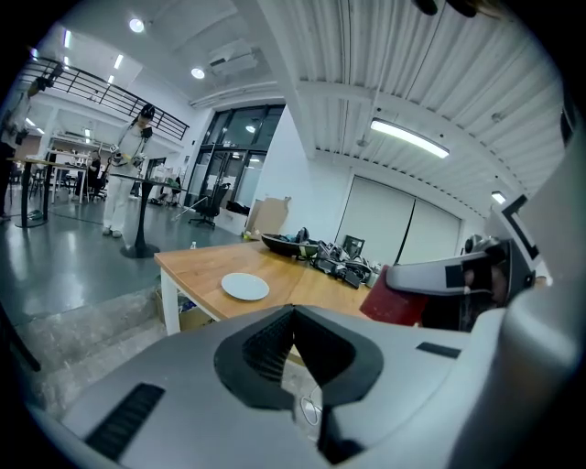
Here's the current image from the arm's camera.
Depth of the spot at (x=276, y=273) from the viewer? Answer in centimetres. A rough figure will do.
63

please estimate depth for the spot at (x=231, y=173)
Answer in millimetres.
4248

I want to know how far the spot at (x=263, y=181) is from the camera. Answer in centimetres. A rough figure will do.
363

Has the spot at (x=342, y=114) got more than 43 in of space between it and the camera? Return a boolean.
true

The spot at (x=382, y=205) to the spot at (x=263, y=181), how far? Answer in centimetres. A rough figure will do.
320

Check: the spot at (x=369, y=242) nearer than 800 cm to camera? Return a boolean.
true

